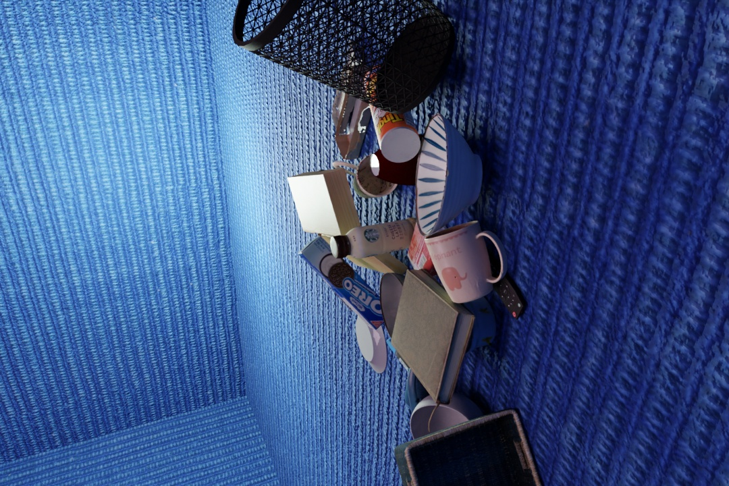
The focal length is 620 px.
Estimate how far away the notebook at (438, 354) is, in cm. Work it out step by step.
Endpoints: (420, 269), (424, 435)
Physical span ≈ 26.3 cm
Span in pixels = √((424 − 420)² + (435 − 269)²) = 166 px
Distance from the camera = focal length × physical span ÷ span in pixels = 620 × 26.3 ÷ 166 = 98.2 cm
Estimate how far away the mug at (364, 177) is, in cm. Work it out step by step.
Endpoints: (332, 163), (396, 186)
Physical span ≈ 13.1 cm
Span in pixels = √((396 − 332)² + (186 − 163)²) = 68 px
Distance from the camera = focal length × physical span ÷ span in pixels = 620 × 13.1 ÷ 68 = 119.4 cm
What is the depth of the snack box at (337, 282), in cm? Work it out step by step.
Endpoints: (308, 243), (383, 322)
Physical span ≈ 22.7 cm
Span in pixels = √((383 − 308)² + (322 − 243)²) = 109 px
Distance from the camera = focal length × physical span ÷ span in pixels = 620 × 22.7 ÷ 109 = 129.1 cm
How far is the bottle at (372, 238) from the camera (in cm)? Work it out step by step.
Endpoints: (330, 247), (413, 234)
Physical span ≈ 14.9 cm
Span in pixels = √((413 − 330)² + (247 − 234)²) = 84 px
Distance from the camera = focal length × physical span ÷ span in pixels = 620 × 14.9 ÷ 84 = 110.0 cm
